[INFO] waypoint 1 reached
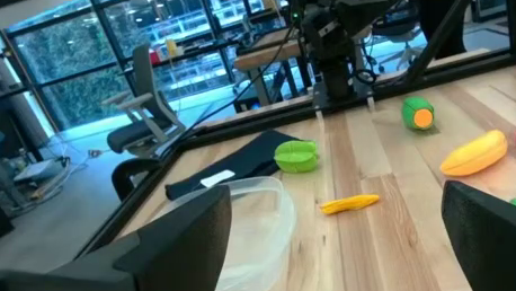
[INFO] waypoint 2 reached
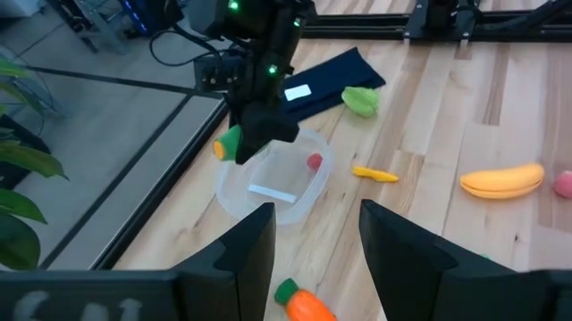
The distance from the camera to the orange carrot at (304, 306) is 32.7 centimeters.
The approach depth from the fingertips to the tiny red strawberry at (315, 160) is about 33.3 centimeters.
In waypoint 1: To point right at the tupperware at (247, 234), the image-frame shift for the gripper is down.
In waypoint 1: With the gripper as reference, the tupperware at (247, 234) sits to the left.
